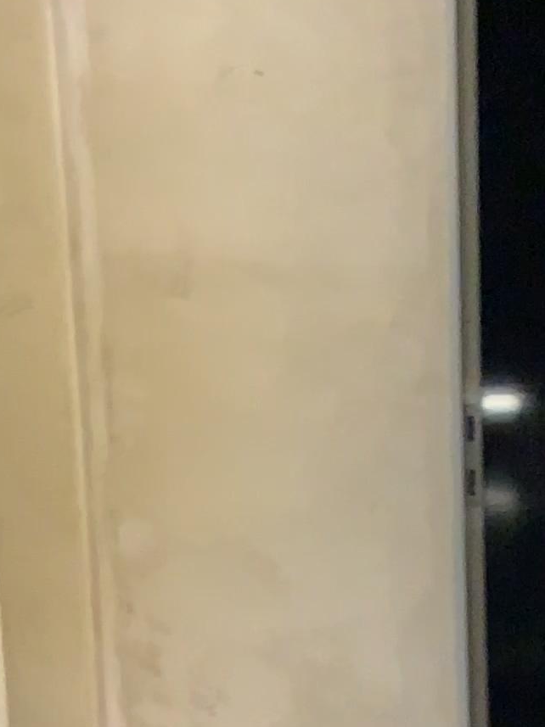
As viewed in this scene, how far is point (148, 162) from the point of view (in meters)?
2.26

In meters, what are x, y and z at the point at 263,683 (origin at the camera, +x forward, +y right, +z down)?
(2.40, -0.02, 0.57)

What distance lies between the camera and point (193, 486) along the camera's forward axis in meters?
2.34

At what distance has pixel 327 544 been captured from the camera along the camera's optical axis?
7.83ft

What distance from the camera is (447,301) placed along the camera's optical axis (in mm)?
2357

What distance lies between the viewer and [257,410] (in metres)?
2.34

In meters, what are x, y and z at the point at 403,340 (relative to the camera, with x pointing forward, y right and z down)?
(2.36, 0.23, -0.04)

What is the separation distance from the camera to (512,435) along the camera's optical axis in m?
2.46

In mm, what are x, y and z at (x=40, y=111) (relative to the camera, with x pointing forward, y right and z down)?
(2278, -387, -422)

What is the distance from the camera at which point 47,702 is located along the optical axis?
239 centimetres

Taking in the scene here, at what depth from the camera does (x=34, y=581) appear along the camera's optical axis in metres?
2.39

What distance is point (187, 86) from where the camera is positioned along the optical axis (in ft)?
7.37
